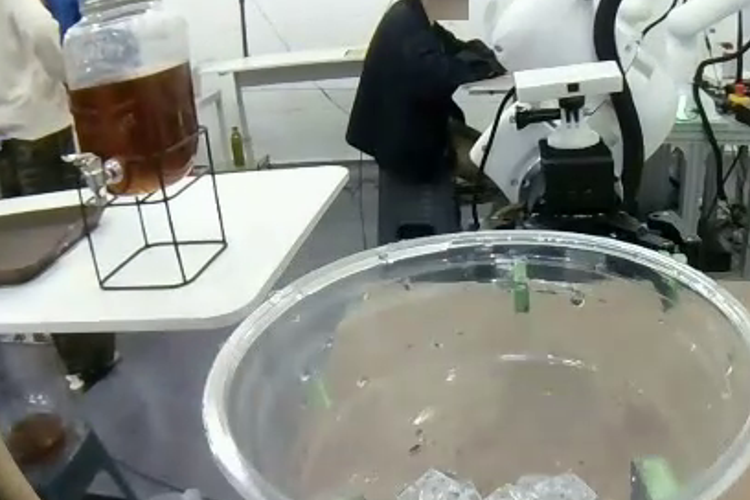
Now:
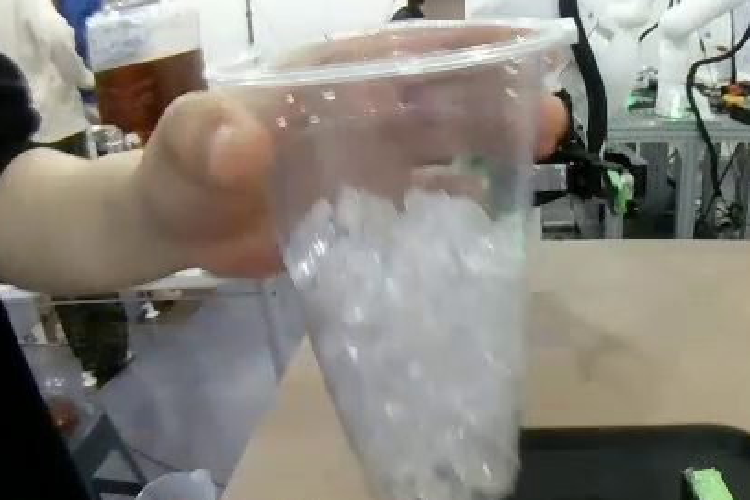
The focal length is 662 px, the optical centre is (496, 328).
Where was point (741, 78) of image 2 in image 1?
[747, 76]
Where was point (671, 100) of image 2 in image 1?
[677, 100]
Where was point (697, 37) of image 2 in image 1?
[703, 35]
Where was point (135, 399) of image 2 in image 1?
[122, 405]
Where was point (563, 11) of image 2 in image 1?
[599, 44]
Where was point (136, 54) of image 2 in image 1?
[117, 71]
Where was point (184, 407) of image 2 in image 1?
[174, 413]
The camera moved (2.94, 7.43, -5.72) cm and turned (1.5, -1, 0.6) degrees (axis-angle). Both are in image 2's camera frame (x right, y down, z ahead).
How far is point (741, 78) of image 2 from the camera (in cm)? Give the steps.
Same point in image 1: (747, 76)
Lens distortion: too large to triangulate
Depth by eye ≈ 237.8 cm
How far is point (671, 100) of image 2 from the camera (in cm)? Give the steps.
Same point in image 1: (677, 100)
Lens distortion: too large to triangulate
Depth by eye ≈ 223.6 cm
